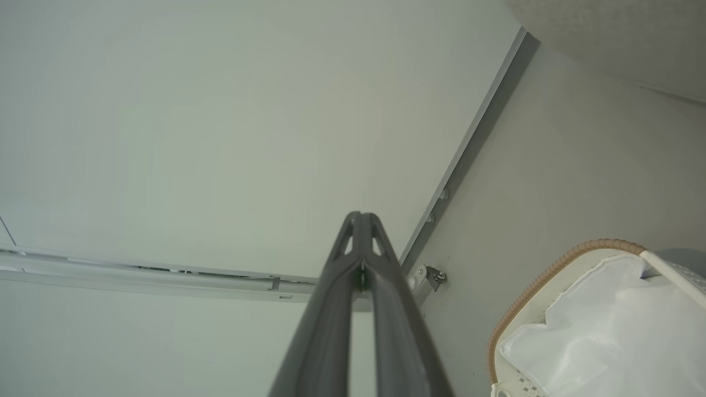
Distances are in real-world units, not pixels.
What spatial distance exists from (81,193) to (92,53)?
33.1 centimetres

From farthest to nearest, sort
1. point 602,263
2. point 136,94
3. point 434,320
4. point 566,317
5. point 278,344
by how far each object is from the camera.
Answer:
1. point 434,320
2. point 278,344
3. point 136,94
4. point 566,317
5. point 602,263

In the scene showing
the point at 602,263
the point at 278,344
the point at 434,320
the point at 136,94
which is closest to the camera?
the point at 602,263

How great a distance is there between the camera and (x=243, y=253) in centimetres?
79.1

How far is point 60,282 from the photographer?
613mm

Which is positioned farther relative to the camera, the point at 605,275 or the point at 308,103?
the point at 308,103

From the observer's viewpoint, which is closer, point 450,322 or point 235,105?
point 235,105

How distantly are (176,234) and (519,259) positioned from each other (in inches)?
32.62

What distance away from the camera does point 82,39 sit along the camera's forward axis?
45.8cm

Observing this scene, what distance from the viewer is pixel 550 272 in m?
0.329

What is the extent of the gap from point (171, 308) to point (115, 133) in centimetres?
42.5

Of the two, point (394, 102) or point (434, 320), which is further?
point (434, 320)

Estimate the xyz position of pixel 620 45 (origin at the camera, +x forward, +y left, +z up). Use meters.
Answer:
(0.189, -0.199, 0.114)

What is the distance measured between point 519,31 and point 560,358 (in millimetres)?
581

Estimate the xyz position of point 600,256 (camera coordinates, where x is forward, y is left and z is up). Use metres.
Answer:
(0.288, -0.273, -0.064)

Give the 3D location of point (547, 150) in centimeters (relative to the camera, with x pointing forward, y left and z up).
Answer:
(50.3, -36.9, 8.9)

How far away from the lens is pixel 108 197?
62.6 centimetres

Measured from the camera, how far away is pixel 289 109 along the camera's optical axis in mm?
572

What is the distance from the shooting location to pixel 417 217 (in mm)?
783

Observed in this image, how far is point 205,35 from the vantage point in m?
0.478

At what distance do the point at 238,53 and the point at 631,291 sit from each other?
69.4 cm

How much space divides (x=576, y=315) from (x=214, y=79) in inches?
28.15

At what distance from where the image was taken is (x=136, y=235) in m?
0.703
